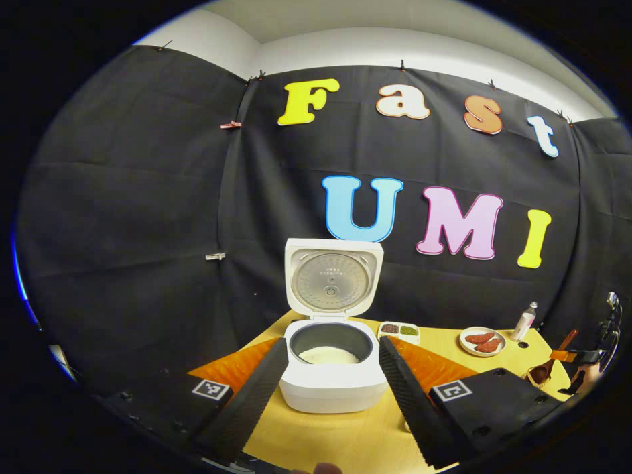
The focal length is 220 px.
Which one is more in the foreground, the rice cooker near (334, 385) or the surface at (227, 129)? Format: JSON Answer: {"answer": "rice cooker near (334, 385)"}
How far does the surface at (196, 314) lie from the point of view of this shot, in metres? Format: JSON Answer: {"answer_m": 0.856}
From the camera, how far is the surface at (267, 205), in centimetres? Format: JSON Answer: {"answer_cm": 94.8}
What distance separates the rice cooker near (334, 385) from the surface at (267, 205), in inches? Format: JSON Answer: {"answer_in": 33.1}
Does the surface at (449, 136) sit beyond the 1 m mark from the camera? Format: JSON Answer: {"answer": false}
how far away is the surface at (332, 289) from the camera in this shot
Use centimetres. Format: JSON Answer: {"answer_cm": 55.1}
